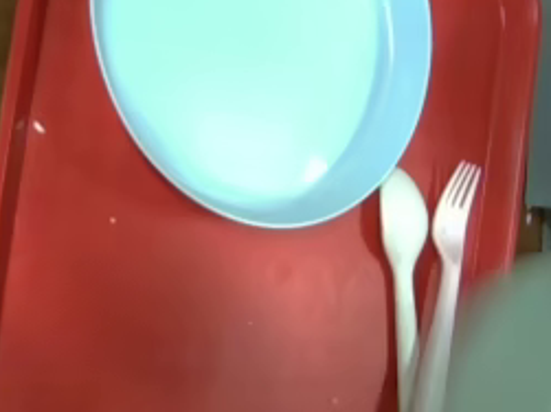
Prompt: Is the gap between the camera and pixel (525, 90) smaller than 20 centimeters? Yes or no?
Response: No

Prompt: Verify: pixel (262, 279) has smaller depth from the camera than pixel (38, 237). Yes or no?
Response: No

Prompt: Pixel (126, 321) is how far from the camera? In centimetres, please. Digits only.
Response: 29.9

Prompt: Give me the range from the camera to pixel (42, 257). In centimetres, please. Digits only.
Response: 27.6

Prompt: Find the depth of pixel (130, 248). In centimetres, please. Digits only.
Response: 30.0

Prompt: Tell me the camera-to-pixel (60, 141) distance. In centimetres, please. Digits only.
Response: 28.1

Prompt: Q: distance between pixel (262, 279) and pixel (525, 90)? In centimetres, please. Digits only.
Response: 20.3

